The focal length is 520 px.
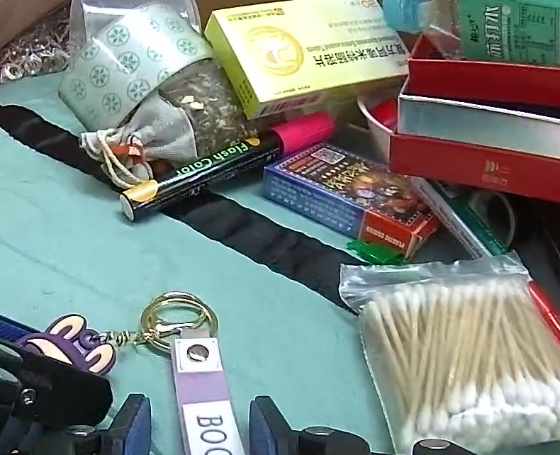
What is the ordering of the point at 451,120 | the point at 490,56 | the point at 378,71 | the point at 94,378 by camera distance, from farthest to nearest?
the point at 378,71
the point at 490,56
the point at 451,120
the point at 94,378

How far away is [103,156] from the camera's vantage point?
27.0cm

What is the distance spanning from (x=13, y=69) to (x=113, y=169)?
25.7 cm

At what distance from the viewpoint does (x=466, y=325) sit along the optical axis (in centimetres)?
18.3

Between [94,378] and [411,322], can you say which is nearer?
[94,378]

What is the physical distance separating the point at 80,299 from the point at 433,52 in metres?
0.23

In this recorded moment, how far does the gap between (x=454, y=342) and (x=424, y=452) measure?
0.10 metres

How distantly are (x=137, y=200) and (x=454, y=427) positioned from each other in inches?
6.98

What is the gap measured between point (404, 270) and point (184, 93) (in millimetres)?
149

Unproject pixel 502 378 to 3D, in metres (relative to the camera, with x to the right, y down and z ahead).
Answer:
(0.075, 0.048, 0.161)

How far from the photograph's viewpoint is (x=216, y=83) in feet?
0.95

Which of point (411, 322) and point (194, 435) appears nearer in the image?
point (194, 435)

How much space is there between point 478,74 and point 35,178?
242 millimetres

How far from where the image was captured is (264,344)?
0.650ft

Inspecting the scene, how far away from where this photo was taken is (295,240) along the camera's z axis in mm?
259

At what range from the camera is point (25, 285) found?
0.20 meters

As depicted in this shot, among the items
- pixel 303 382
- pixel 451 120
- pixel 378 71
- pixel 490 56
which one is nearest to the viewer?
pixel 303 382

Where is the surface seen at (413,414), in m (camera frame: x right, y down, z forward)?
(0.044, 0.058, 0.158)

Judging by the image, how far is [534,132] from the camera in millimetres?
211

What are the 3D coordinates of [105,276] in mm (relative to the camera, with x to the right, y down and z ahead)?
(-74, 21, 218)

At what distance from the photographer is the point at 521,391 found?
155mm

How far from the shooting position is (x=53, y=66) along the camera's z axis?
45.4cm

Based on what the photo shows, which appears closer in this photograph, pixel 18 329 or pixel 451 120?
pixel 18 329
